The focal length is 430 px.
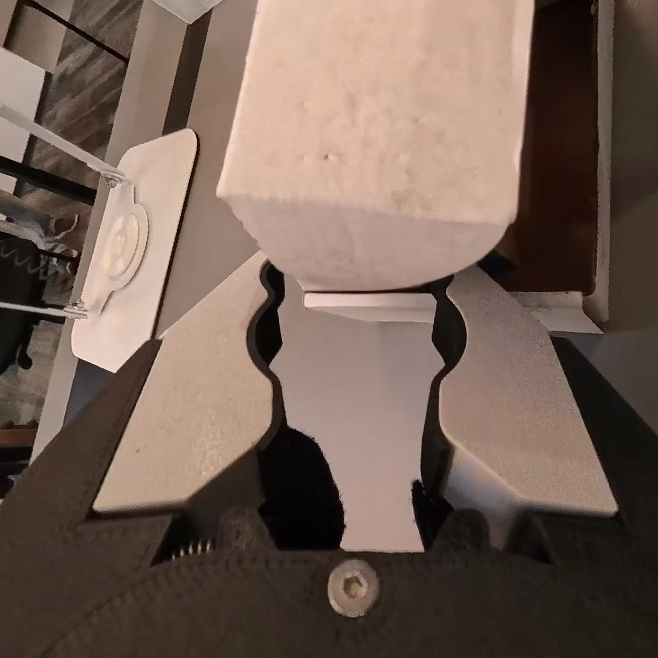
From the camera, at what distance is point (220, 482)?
0.07m

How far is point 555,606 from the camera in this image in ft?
0.16

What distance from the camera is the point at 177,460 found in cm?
7.1

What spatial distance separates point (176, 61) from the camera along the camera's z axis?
0.43 metres

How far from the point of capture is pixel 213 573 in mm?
54

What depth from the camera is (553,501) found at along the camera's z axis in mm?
62

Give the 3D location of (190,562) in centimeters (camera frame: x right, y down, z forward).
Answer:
(-1.6, 2.7, 5.5)

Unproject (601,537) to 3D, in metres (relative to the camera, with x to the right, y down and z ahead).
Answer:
(0.037, 0.028, 0.058)

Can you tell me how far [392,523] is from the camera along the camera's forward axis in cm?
19.7

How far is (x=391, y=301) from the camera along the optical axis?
14.0cm

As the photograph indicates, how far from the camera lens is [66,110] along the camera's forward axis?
3.57 m
